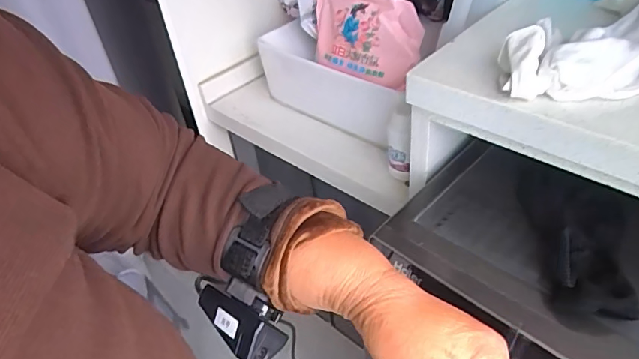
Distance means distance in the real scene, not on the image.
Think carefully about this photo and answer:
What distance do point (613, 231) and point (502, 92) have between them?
0.203 m

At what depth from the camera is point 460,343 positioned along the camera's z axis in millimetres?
263

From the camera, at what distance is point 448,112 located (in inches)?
22.95

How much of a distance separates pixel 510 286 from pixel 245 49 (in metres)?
0.815

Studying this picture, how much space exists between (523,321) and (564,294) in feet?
0.165

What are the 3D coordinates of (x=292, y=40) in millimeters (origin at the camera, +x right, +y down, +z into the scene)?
(-56, -297, 1015)

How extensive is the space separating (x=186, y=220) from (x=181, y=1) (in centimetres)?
77.7

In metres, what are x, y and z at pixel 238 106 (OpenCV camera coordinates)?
(-0.172, -0.158, 1.027)

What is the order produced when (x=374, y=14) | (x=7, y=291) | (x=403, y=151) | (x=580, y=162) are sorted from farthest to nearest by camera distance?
(x=374, y=14) > (x=403, y=151) > (x=580, y=162) > (x=7, y=291)

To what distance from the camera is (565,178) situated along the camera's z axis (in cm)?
60.1

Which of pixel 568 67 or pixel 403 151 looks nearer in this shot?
pixel 568 67

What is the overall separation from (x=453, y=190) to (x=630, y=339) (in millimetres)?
266

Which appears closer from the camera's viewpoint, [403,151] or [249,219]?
[249,219]

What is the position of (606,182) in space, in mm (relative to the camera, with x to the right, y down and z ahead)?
(302, 3, 495)

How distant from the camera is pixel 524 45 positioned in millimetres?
529

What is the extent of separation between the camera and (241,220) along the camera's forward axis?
0.327 meters

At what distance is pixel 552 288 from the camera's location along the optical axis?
497 millimetres

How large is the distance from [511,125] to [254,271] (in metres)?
0.355

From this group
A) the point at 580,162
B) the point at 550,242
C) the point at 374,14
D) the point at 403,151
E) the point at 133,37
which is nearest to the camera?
the point at 580,162

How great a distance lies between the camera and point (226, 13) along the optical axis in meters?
1.068

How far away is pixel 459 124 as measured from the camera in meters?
0.588

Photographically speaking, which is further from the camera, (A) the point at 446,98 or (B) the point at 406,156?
(B) the point at 406,156

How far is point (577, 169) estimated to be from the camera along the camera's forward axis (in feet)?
1.667
